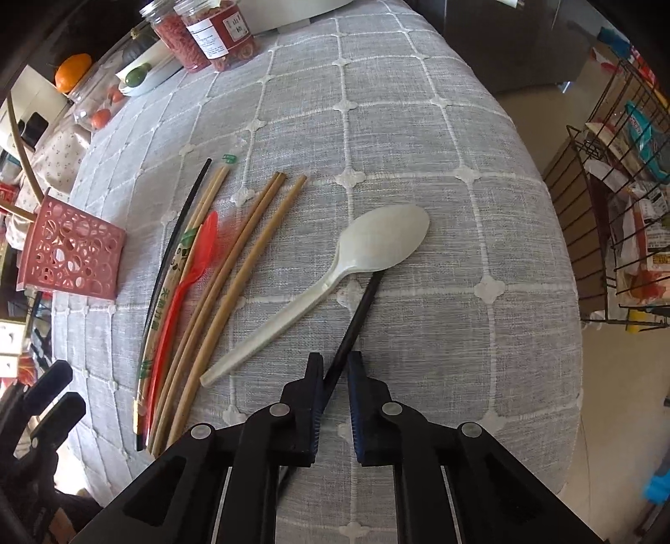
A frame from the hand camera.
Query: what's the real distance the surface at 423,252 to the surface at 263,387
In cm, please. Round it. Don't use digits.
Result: Eleven centimetres.
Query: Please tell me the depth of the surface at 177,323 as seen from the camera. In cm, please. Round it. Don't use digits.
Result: Fifteen centimetres.
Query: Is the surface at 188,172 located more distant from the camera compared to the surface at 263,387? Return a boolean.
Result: True
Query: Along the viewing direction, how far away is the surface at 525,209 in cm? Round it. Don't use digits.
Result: Twelve centimetres.
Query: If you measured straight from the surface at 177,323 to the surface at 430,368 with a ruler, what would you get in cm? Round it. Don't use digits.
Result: Sixteen centimetres.
